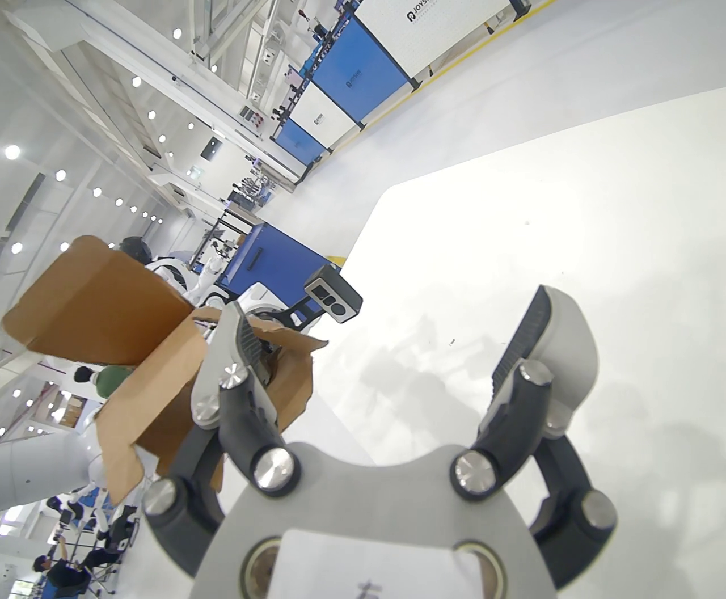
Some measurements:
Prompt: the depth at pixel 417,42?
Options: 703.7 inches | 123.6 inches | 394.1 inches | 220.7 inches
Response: 123.6 inches

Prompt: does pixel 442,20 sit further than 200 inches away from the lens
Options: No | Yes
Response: No

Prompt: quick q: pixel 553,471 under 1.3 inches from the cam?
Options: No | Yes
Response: No

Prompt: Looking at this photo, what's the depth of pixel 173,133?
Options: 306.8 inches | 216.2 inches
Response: 216.2 inches

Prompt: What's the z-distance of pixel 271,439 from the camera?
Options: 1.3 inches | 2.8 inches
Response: 2.8 inches

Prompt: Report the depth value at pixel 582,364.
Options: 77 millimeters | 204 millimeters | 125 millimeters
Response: 77 millimeters

